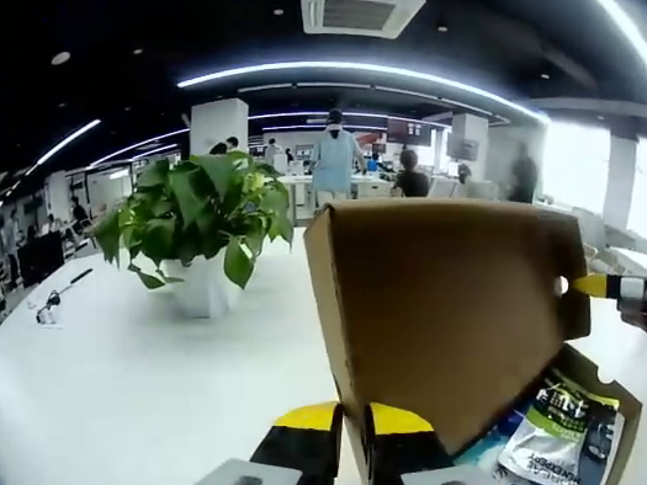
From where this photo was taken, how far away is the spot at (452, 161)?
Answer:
It's about 3.07 meters away.
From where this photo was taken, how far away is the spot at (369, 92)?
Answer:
It's about 4.61 meters away.
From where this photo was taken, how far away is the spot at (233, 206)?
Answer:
It's about 0.39 meters away.
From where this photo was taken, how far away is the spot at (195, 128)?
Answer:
It's about 4.59 meters away.
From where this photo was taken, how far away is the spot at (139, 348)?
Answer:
It's about 0.34 meters away.
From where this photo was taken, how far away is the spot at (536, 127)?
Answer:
It's about 3.40 meters away.
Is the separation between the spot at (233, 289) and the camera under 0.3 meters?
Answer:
No.
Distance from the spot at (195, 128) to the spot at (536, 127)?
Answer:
Approximately 6.74 meters.
